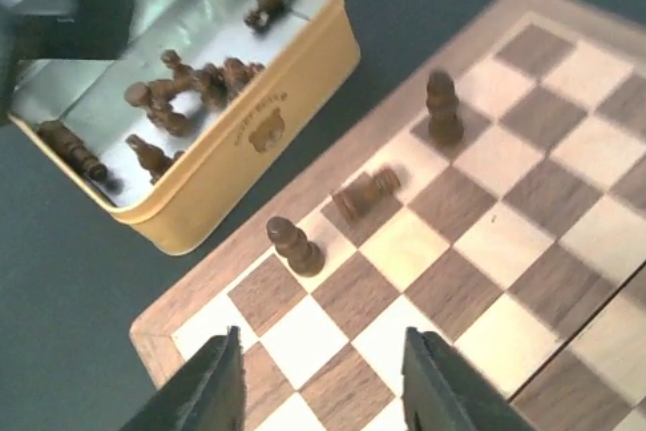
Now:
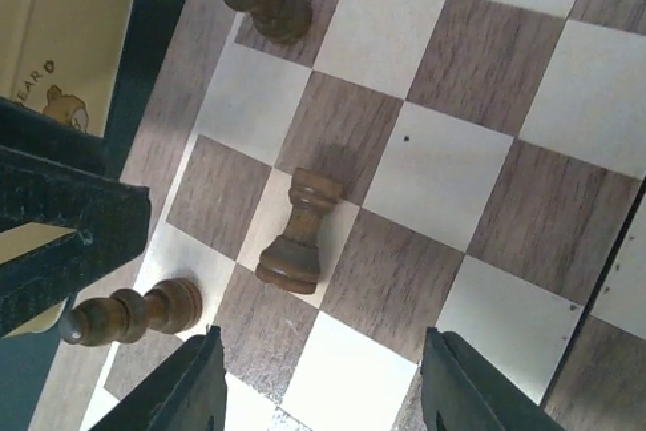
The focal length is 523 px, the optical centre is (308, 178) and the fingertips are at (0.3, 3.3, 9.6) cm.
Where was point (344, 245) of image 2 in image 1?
[433, 262]
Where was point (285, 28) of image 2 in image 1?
[445, 135]
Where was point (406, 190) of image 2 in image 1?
[482, 246]
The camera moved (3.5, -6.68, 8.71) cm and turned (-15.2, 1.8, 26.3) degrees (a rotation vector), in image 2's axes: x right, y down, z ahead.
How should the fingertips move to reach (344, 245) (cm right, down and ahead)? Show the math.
Same point in image 1: (433, 262)
Lens distortion: small
With the camera's turn undone = (433, 262) rotated by (15.2, -1.8, -26.3) degrees = (410, 67)
Disparity in y = 67 − 245 = -178 px
Pixels from centre = 67 − 178 = -111 px
Depth = (focal length × move down − pixels from centre × move ahead) ÷ disparity = (523 × (-6.68) − (-111) × 8.71) ÷ (-178) = (-3493.64 − (-966.81)) ÷ (-178) = -2526.83 ÷ (-178) = 14.2 cm
Right of the camera = (x − centre x) × depth ÷ focal length = (344 − 308) × 14.2 ÷ 523 = 1.0 cm
Down from the camera = (y − centre y) × depth ÷ focal length = (245 − 178) × 14.2 ÷ 523 = 1.8 cm
From the fingertips = (right, down, depth) − fingertips = (1.0, 1.8, 14.2) − (0.3, 3.3, 9.6) = (0.7, -1.5, 4.6) cm
Would the fingertips close on that exact spot? no
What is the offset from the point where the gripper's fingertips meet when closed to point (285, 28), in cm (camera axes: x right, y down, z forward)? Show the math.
Same point in image 1: (445, 135)
Lens distortion: small
With the camera's turn undone = (445, 135) rotated by (15.2, -1.8, -26.3) degrees = (369, -64)
Disparity in y = -64 − 28 = -92 px
Pixels from centre = -64 − 178 = -242 px
Depth = (focal length × move down − pixels from centre × move ahead) ÷ disparity = (523 × (-6.68) − (-242) × 8.71) ÷ (-92) = (-3493.64 − (-2107.82)) ÷ (-92) = -1385.82 ÷ (-92) = 15.1 cm
Right of the camera = (x − centre x) × depth ÷ focal length = (285 − 308) × 15.1 ÷ 523 = -0.7 cm
Down from the camera = (y − centre y) × depth ÷ focal length = (28 − 178) × 15.1 ÷ 523 = -4.3 cm
From the fingertips = (right, down, depth) − fingertips = (-0.7, -4.3, 15.1) − (0.3, 3.3, 9.6) = (-1.0, -7.6, 5.5) cm
Would the fingertips close on that exact spot? no
